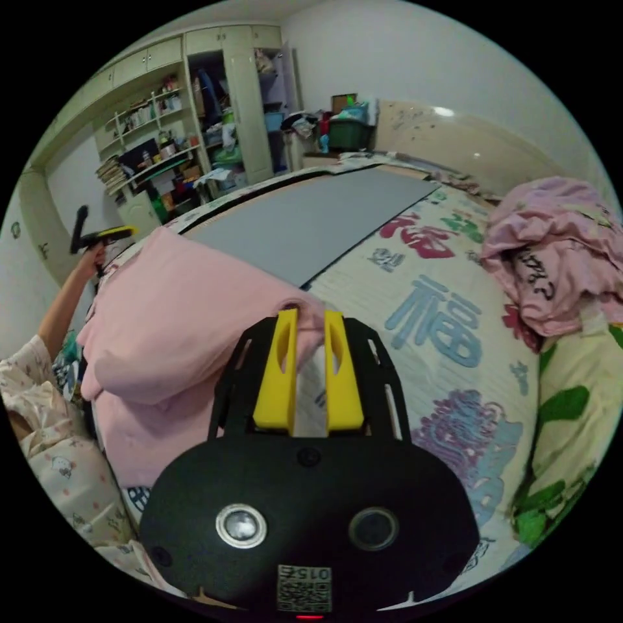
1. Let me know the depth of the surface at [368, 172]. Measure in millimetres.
about 997 millimetres
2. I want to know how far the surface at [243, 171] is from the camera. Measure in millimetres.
about 2331 millimetres
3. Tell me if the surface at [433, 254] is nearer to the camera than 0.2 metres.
nope
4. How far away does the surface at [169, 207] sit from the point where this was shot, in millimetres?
about 2125 millimetres
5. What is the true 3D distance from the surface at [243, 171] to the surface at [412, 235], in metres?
about 3.189 metres
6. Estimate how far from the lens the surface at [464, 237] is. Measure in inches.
about 16.8 inches
